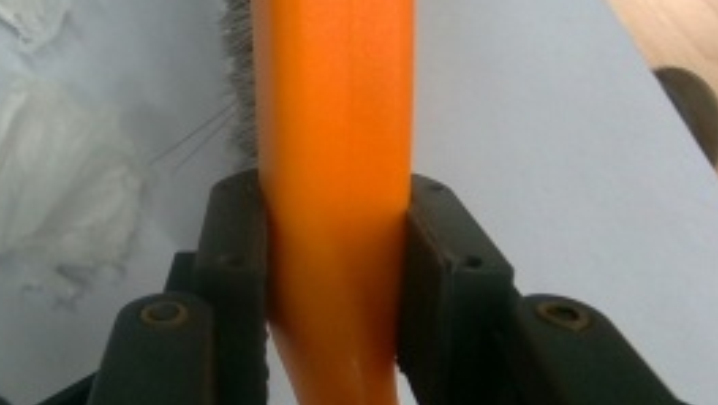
Figure out whether the brush at pixel 333,66 or the white mat at pixel 539,134 is nearer the camera.
=> the brush
The white mat at pixel 539,134 from the point at 1,131, distance?
=> 16.6cm
How far back from the lens is the point at 327,330?
=> 9.1cm
Estimate depth: the point at 4,91.
=> 14.4cm
